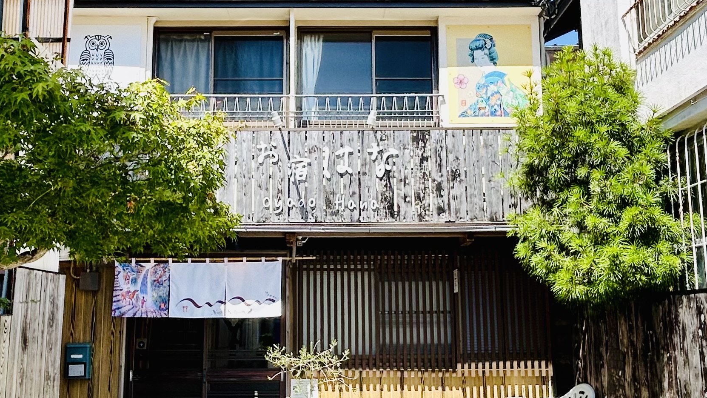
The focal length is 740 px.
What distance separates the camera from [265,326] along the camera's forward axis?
36.8 feet

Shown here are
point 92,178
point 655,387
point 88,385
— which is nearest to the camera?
point 92,178

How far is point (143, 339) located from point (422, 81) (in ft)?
20.1

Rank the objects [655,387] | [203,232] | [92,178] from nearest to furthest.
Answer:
1. [92,178]
2. [203,232]
3. [655,387]

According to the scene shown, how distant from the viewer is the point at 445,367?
1110 centimetres

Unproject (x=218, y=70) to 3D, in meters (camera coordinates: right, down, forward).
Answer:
(-2.33, -2.21, 12.58)

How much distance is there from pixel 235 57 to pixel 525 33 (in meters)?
4.95

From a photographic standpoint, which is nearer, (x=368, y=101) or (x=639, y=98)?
(x=639, y=98)

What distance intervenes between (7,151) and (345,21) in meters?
8.78

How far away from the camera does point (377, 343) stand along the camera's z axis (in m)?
11.2

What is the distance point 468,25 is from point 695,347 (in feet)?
21.6

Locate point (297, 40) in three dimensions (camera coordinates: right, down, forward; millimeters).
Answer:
(-971, -2717, 12559)

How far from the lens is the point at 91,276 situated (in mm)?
10962

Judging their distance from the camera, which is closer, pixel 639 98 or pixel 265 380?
pixel 639 98

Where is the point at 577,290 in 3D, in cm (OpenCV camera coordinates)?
(253, 104, 852)

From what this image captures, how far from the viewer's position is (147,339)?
11122 mm

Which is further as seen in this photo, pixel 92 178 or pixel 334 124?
pixel 334 124

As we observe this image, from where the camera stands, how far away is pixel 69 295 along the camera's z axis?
36.4ft

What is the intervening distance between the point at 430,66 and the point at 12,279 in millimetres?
7644

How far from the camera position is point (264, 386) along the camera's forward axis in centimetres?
1102

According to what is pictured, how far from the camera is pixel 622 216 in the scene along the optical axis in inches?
332

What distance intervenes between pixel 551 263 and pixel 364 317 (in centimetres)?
338

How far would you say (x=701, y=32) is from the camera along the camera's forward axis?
809cm
